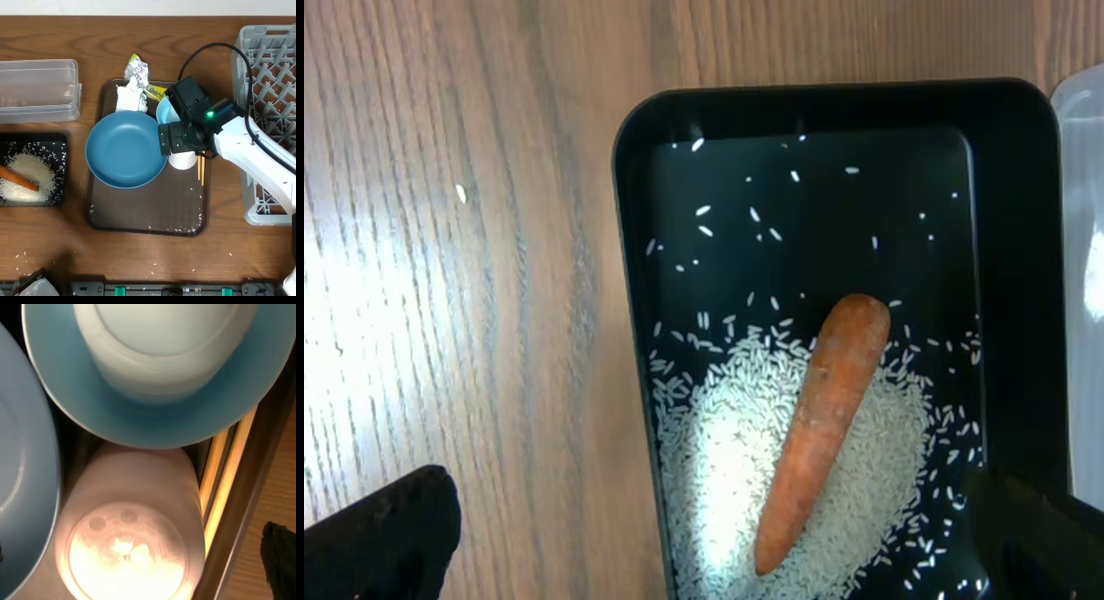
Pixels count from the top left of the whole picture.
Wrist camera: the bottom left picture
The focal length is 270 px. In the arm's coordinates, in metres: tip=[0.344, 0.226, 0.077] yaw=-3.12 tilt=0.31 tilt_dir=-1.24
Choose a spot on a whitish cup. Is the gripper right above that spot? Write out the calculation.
Whitish cup: pixel (164, 341)
Going straight down, the gripper lands at: (125, 545)
Gap right in the picture ~ 0.013 m
Gap up in the picture ~ 0.070 m
Picture right, in the arm's axes = (cos(yaw), sin(yaw)) = (cos(-3.12), sin(-3.12)) = (-1.000, -0.022)
Picture up, in the arm's axes = (-sin(yaw), cos(yaw)) = (0.022, -1.000)
Move = gap right * picture right + gap up * picture up = 0.013 * (-1.000, -0.022) + 0.070 * (0.022, -1.000) = (-0.011, -0.070) m
New position = tip + move = (0.344, 0.226) + (-0.011, -0.070) = (0.333, 0.156) m
Length of the move = sqrt((-0.011)**2 + (-0.070)**2) = 0.071 m
Lined up (within 0.02 m)? 0.071 >= 0.02, so no
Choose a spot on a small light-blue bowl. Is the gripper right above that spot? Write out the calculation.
Small light-blue bowl: pixel (251, 386)
Going straight down, the gripper lands at: (125, 545)
Gap right in the picture ~ 0.053 m
Gap up in the picture ~ 0.061 m
Picture right, in the arm's axes = (cos(yaw), sin(yaw)) = (cos(-3.12), sin(-3.12)) = (-1.000, -0.022)
Picture up, in the arm's axes = (-sin(yaw), cos(yaw)) = (0.022, -1.000)
Move = gap right * picture right + gap up * picture up = 0.053 * (-1.000, -0.022) + 0.061 * (0.022, -1.000) = (-0.052, -0.062) m
New position = tip + move = (0.344, 0.226) + (-0.052, -0.062) = (0.292, 0.164) m
Length of the move = sqrt((-0.052)**2 + (-0.062)**2) = 0.081 m
Lined up (within 0.02 m)? 0.081 >= 0.02, so no
